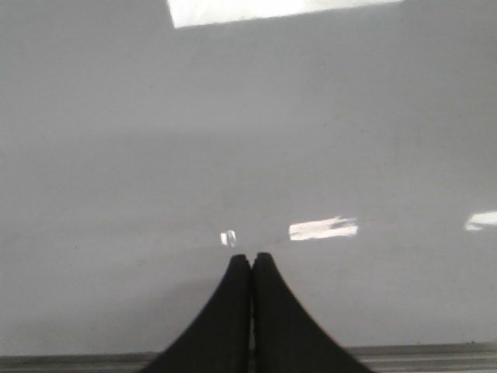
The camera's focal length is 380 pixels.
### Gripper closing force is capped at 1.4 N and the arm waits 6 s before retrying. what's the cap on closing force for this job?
The closing force is capped at 1.4 N.

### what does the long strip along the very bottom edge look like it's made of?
Metal, by the look of it

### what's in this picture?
A plain, glossy grey surface with a few bright white reflections or patches, and dark pointed gripper fingers at the bottom.

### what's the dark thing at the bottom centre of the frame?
The gripper's fingers

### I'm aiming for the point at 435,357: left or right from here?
right

